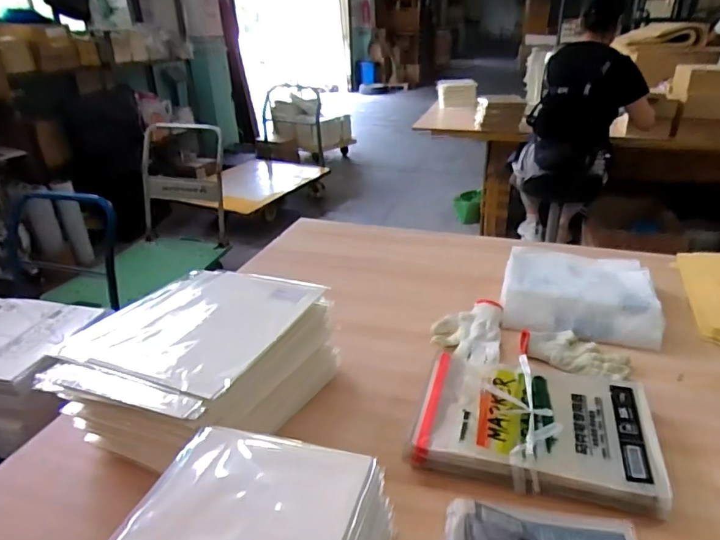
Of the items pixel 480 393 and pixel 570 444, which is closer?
pixel 570 444

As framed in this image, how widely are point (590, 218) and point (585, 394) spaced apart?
1.833m

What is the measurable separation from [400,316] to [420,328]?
0.076 m

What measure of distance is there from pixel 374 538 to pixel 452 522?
12.6 centimetres

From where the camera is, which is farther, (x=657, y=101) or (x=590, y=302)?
(x=657, y=101)

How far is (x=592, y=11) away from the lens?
1.936 metres

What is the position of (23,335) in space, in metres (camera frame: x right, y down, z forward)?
(-1.021, 0.199, 1.578)

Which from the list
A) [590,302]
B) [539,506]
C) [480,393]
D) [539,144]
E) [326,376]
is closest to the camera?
[539,506]

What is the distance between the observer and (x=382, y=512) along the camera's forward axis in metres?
0.545

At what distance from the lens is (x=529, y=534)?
1.869 ft

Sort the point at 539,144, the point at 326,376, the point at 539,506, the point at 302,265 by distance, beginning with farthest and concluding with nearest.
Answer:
the point at 539,144, the point at 302,265, the point at 326,376, the point at 539,506

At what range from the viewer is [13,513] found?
0.714m

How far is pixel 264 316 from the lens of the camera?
0.870 m

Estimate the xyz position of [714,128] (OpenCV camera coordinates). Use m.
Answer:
(1.679, -0.671, 2.205)

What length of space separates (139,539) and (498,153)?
99.79 inches

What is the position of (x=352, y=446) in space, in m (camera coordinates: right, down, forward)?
(-0.009, 0.257, 0.715)

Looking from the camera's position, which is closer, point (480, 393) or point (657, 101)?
point (480, 393)

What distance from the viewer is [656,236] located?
2259 mm

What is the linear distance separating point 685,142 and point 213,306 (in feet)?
8.003

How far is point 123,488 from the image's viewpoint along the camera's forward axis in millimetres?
772

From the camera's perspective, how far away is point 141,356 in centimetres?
80.1

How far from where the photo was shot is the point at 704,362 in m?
0.847

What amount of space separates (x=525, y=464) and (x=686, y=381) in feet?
1.342
